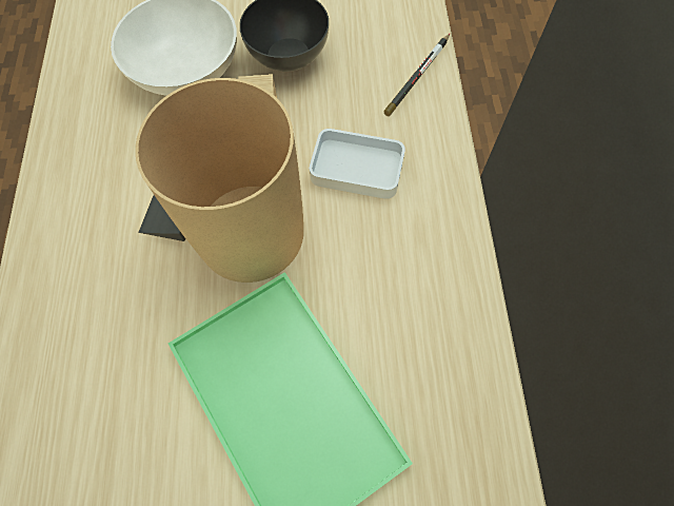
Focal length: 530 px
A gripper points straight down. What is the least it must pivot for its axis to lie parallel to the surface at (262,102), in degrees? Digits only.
0

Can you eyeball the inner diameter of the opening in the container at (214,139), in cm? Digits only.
11.6

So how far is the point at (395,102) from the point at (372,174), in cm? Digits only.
9.6

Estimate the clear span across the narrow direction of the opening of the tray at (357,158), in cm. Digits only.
5.7

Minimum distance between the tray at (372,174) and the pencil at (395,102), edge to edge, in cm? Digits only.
4.3

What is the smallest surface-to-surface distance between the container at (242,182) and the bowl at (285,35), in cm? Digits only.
13.1

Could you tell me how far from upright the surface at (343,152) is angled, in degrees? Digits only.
90

